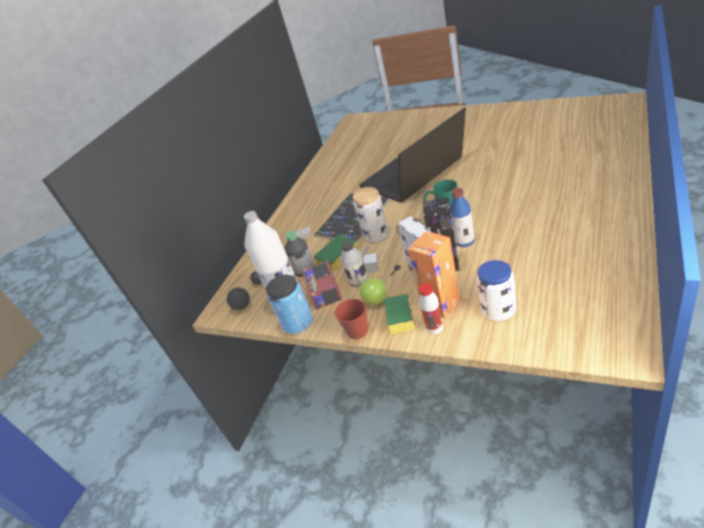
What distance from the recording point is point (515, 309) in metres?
1.282

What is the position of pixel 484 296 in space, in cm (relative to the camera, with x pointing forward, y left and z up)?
(124.2, -30.7, -7.5)

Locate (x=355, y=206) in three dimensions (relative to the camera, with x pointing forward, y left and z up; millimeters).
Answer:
(1562, -11, 168)

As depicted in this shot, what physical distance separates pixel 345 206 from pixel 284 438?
93.1 centimetres

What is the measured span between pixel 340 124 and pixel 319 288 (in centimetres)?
111.2

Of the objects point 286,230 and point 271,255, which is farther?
point 286,230

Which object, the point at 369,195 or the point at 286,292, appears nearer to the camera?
the point at 286,292

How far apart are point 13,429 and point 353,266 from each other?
133.6cm

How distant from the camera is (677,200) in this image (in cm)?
101.9

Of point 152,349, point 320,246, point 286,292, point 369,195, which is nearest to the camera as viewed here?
point 286,292

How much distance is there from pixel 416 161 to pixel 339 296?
1.717 ft

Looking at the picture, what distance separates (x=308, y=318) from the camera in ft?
4.625

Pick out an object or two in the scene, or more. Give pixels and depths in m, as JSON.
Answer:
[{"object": "sponge", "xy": [332, 252], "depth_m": 1.581}, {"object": "jar", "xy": [289, 304], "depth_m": 1.346}, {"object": "laptop", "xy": [420, 161], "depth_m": 1.700}, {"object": "bottle", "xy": [430, 309], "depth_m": 1.244}]

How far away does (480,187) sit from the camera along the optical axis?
171.4cm

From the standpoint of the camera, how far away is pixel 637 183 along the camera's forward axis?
1539 mm

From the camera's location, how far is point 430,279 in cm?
126.0

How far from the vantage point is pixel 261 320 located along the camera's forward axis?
4.889 feet

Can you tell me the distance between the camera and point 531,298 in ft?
4.291
